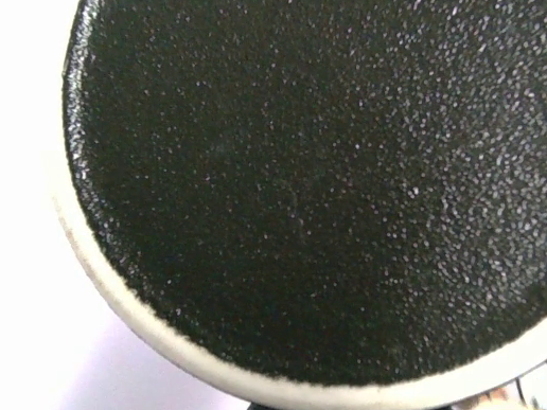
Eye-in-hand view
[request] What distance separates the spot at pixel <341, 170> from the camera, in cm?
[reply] 6.3 centimeters from the camera.
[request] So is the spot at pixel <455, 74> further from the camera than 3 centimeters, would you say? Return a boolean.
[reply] True
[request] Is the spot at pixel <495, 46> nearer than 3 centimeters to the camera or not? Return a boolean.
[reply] False
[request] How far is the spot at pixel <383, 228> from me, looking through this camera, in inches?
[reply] Close to 2.4 inches.
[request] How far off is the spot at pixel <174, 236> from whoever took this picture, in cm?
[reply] Somewhere near 6.8 centimeters.
